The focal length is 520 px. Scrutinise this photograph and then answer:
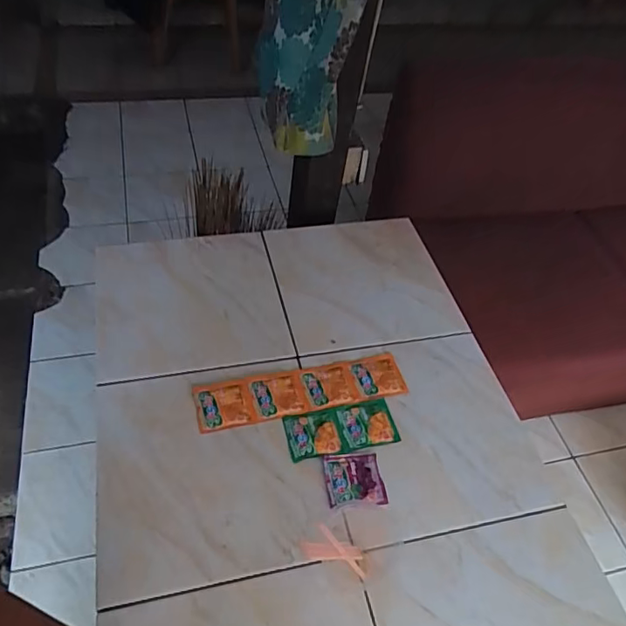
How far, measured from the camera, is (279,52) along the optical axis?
2.623ft

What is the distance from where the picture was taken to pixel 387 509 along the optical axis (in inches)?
26.07

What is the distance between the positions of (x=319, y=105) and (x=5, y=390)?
4.087ft

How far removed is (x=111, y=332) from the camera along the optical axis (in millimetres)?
812

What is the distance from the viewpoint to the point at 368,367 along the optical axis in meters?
0.800

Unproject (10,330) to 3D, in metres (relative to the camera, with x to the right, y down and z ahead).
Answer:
(-0.919, 0.053, 1.566)

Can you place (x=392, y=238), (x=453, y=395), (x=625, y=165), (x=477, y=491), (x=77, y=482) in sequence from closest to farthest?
(x=477, y=491) < (x=453, y=395) < (x=392, y=238) < (x=77, y=482) < (x=625, y=165)

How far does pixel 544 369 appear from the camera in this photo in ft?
4.143

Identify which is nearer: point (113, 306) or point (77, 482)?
point (113, 306)

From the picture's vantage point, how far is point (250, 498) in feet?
2.128

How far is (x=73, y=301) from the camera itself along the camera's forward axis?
156.2 centimetres

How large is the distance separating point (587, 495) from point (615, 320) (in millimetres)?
476

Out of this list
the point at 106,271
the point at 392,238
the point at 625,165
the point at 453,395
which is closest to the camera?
the point at 453,395

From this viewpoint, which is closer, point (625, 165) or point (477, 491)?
point (477, 491)

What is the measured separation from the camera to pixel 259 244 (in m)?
0.920

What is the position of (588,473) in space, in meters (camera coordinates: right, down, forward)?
(0.757, 0.444, 1.450)

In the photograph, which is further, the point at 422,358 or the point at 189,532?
the point at 422,358

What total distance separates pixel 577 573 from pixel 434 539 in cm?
17.5

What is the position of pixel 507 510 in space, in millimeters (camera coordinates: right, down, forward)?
(254, 258, 681)

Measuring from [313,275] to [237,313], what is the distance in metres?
0.149

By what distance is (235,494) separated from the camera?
65.0cm

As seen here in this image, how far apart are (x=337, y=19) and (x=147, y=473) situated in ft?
2.149

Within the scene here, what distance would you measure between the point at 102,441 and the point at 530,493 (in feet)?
1.884
